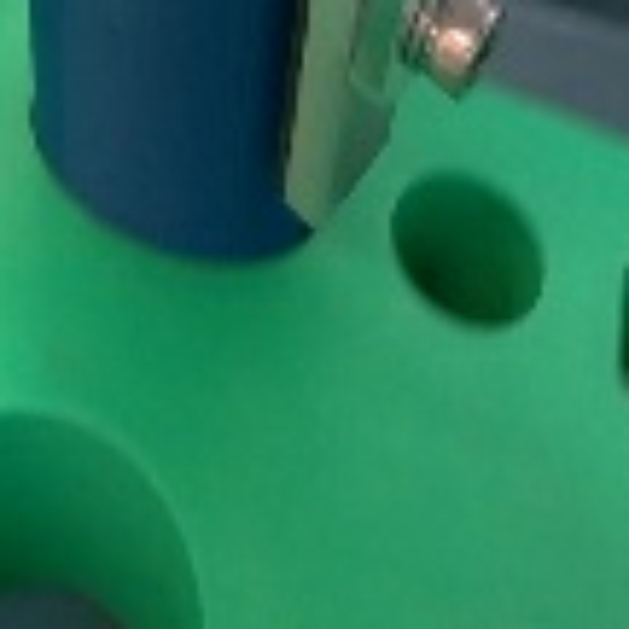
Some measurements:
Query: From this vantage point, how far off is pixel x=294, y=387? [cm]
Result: 15.0 cm.
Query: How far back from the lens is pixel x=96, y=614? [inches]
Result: 6.9 in.
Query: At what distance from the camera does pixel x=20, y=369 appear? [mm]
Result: 142 mm.
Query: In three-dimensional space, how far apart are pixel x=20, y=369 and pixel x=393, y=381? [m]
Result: 0.060 m.
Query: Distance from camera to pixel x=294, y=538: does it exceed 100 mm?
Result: Yes.
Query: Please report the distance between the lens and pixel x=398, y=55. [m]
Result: 0.117 m.
